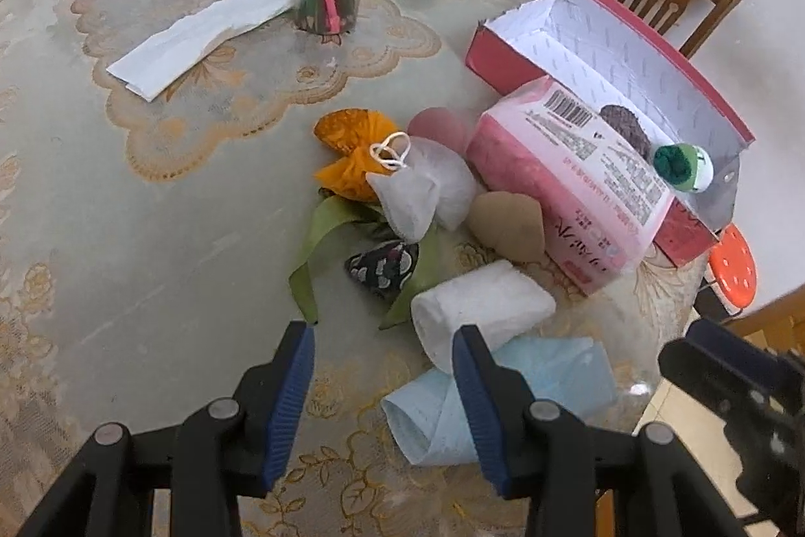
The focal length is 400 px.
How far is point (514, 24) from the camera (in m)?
0.353
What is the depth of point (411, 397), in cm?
18.3
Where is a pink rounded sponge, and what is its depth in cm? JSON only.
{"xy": [436, 125], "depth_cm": 25.0}
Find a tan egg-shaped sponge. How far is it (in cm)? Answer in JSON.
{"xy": [507, 222], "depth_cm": 22.7}
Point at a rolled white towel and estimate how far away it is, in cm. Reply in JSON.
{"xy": [481, 311], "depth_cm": 19.6}
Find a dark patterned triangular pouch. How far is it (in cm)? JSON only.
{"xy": [381, 261], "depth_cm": 19.9}
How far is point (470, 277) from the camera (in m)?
0.212
